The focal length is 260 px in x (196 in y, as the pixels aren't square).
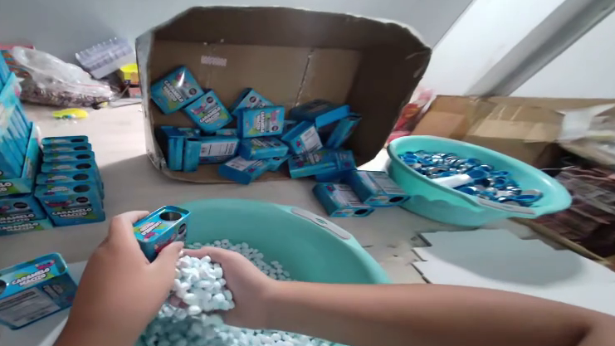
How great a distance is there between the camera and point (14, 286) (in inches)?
5.21

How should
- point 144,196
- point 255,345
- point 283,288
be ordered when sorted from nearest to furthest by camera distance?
point 283,288 < point 255,345 < point 144,196

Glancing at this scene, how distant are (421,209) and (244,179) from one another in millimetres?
378

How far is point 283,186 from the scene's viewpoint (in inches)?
24.01

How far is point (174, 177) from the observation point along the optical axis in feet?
1.521

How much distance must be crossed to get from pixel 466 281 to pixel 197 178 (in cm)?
51.4

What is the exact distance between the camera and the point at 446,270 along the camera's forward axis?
539 millimetres

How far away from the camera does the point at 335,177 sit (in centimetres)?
68.6

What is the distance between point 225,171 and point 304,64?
0.354 metres

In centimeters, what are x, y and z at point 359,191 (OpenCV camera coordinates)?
(9.3, 5.3, 61.6)

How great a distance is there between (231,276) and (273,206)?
175 millimetres

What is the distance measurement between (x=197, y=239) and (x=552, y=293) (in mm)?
540

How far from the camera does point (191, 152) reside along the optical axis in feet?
1.637

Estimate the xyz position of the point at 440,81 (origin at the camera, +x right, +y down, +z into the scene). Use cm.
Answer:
(59.5, -59.3, 185.3)

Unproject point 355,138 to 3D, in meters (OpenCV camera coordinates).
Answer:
(0.100, -0.106, 0.776)

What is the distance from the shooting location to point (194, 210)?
14.68 inches

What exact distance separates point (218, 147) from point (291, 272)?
36.3cm

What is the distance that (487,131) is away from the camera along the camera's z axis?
1.459 meters

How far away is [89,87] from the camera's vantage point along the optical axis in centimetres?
65.1

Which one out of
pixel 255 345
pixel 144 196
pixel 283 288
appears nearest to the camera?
pixel 283 288

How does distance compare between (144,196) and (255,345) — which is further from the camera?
(144,196)
